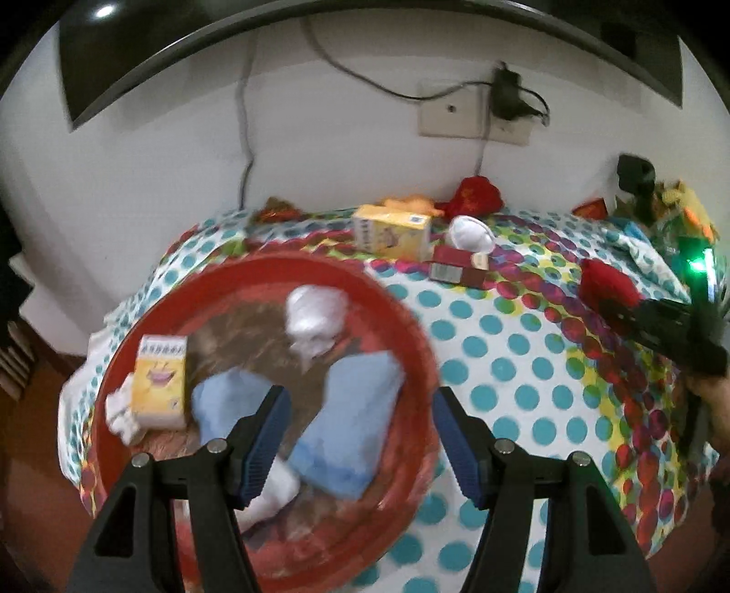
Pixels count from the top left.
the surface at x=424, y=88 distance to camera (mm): 267
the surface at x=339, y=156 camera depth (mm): 353
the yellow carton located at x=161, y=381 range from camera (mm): 193
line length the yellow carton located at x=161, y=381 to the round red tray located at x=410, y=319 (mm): 219
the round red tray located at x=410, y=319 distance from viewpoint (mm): 216
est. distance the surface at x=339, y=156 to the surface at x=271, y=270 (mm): 197
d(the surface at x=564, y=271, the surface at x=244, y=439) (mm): 378
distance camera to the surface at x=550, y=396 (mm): 193
